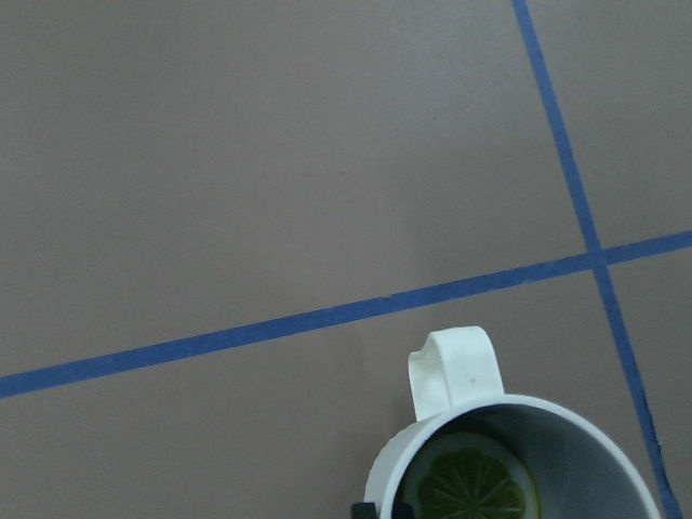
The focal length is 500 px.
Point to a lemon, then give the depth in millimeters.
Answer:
[467,482], 215 millimeters

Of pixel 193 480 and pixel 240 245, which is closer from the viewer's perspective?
pixel 193 480

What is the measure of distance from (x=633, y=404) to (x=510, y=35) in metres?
0.242

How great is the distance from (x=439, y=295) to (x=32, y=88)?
0.835ft

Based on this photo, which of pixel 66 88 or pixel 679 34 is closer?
pixel 66 88

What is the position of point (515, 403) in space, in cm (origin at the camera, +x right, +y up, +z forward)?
(6.2, -5.2, 18.4)

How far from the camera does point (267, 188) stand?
28.5 cm

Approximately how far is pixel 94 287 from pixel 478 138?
235mm

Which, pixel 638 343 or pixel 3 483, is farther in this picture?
pixel 638 343

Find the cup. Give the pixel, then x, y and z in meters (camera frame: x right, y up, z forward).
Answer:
(454, 373), at (0.040, -0.041, 0.187)

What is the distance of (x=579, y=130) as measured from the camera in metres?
0.323

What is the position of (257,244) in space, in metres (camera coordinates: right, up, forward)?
(-0.049, 0.010, 0.277)

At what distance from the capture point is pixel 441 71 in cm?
31.7

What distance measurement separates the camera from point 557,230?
12.03 inches

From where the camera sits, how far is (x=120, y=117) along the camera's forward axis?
0.281m

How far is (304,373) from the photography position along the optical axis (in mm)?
267

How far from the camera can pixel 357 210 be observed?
0.951 ft

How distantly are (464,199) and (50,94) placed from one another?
24.2cm

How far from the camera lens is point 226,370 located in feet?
0.858
